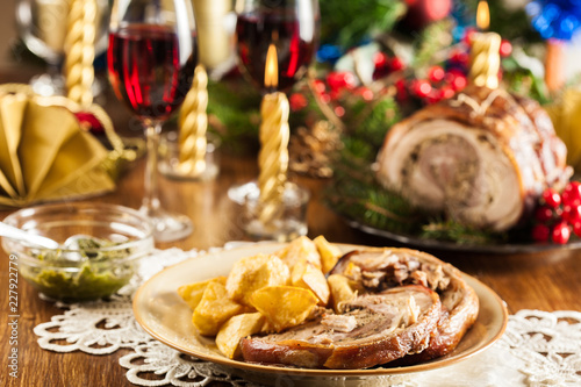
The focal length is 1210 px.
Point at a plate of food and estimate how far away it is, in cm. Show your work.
Location: (318, 310)
Opposite edges: (134, 307), (507, 317)
Apparent size = sqrt((507 - 134)**2 + (317 - 307)**2) = 373 px
Real size ~ 27.2 cm
Depth = focal length * real size / apparent size = 1210 * 27.2 / 373 = 88.2 cm
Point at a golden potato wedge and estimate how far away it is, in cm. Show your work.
Location: (284, 305)
Opposite edges: (251, 302), (314, 306)
Apparent size = sqrt((314 - 251)**2 + (306 - 302)**2) = 63 px
Real size ~ 4.5 cm
Depth = focal length * real size / apparent size = 1210 * 4.5 / 63 = 86.4 cm
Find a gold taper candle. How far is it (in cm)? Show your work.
Location: (272, 144)
Opposite edges: (267, 223), (274, 47)
Apparent size = sqrt((274 - 267)**2 + (223 - 47)**2) = 176 px
Real size ~ 17.6 cm
Depth = focal length * real size / apparent size = 1210 * 17.6 / 176 = 121.0 cm
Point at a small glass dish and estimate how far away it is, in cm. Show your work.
Location: (174, 163)
Opposite edges: (159, 155), (219, 163)
Apparent size = sqrt((219 - 159)**2 + (163 - 155)**2) = 61 px
Real size ~ 6.9 cm
Depth = focal length * real size / apparent size = 1210 * 6.9 / 61 = 136.9 cm
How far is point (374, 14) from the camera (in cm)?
171.9
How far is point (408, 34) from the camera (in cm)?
188.8
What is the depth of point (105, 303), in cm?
99.0
